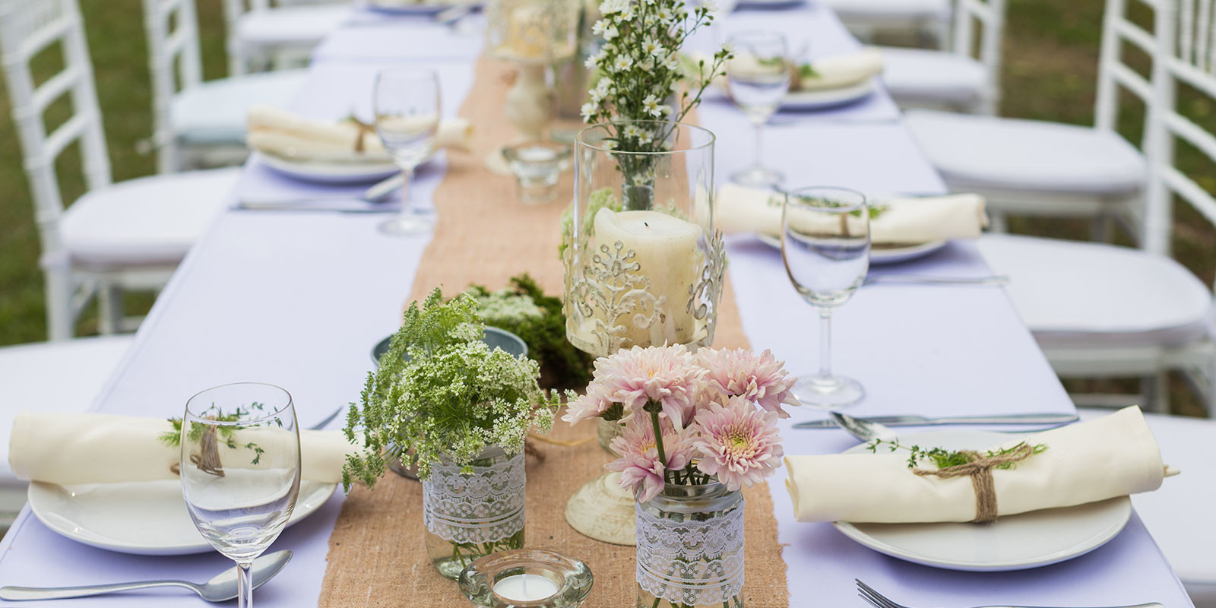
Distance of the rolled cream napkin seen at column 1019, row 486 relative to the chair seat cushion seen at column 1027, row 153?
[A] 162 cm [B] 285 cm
A
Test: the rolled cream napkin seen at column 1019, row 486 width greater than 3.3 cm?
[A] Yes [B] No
A
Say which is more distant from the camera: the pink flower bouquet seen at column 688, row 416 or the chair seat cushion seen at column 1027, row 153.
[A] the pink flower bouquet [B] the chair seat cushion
B
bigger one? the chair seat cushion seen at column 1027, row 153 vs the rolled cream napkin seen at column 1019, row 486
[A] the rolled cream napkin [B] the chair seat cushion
B
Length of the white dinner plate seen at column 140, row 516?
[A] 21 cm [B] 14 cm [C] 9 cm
A
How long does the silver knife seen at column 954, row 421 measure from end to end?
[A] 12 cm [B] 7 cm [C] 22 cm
C
